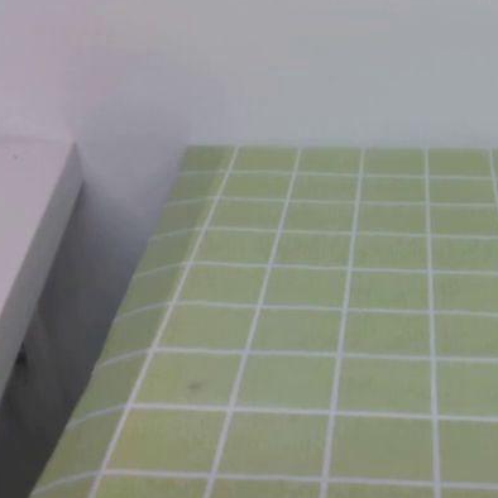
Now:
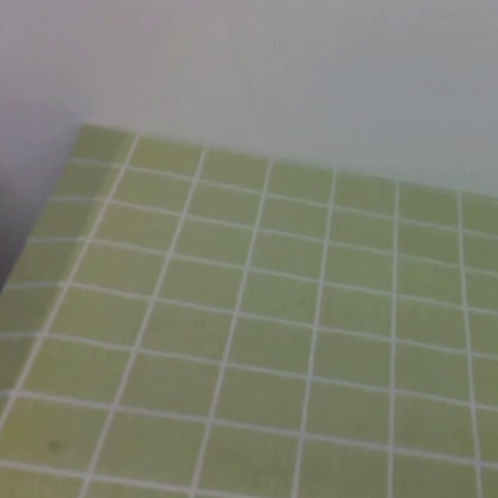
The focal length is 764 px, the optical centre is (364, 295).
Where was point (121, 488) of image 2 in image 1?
[262, 415]
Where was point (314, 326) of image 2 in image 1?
[427, 272]
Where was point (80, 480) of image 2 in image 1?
[222, 412]
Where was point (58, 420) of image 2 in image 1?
[195, 367]
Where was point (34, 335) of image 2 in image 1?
[164, 306]
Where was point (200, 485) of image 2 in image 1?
[338, 408]
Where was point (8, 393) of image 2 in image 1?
[146, 351]
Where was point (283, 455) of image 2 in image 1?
[416, 377]
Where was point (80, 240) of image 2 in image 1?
[195, 231]
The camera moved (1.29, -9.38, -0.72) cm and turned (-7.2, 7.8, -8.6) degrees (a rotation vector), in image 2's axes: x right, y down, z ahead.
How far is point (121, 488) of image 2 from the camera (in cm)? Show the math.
In image 1: (262, 415)
Lens distortion: small
Without the rotation = (262, 415) rotated by (7.2, -7.8, 8.6) degrees = (145, 296)
Shift in y = 296 - 488 = -192 px
Pixels from centre = 296 - 295 = 1 px
Depth = (focal length * move down - pixels from centre * move ahead) / shift = (764 * (-9.38) - 1 * (-0.72)) / (-192) = (-7166.32 - (-0.72)) / (-192) = -7165.6 / (-192) = 37.3 cm
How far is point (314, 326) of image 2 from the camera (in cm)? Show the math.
In image 1: (427, 272)
Lens distortion: small
Without the rotation = (427, 272) rotated by (7.2, -7.8, 8.6) degrees = (333, 177)
Shift in y = 177 - 326 = -149 px
Pixels from centre = 177 - 295 = -118 px
Depth = (focal length * move down - pixels from centre * move ahead) / shift = (764 * (-9.38) - (-118) * (-0.72)) / (-149) = (-7166.32 - 84.96) / (-149) = -7251.28 / (-149) = 48.7 cm
